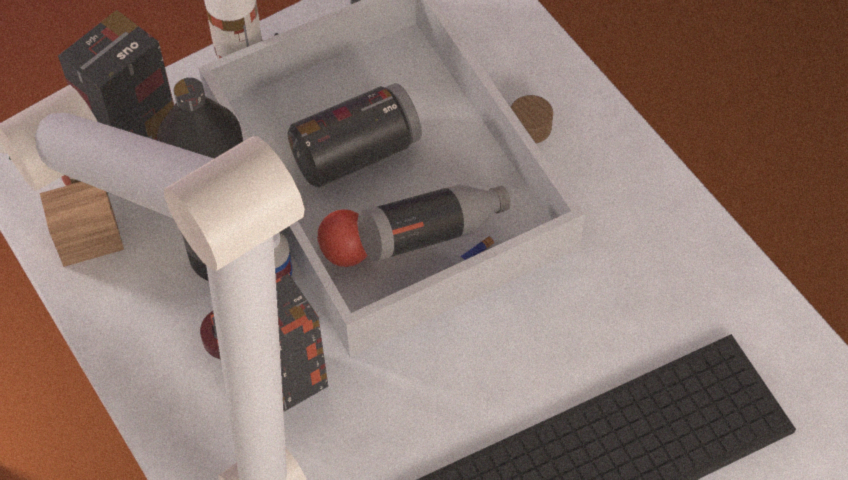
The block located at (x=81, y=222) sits 1.71 m from the camera.
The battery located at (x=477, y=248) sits 1.76 m from the camera.
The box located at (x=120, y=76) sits 1.71 m from the camera.
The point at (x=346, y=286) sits 1.75 m from the camera.
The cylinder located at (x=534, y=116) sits 1.84 m from the camera.
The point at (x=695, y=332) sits 1.72 m from the camera.
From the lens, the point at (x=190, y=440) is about 1.65 m away.
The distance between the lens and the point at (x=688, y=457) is 1.62 m.
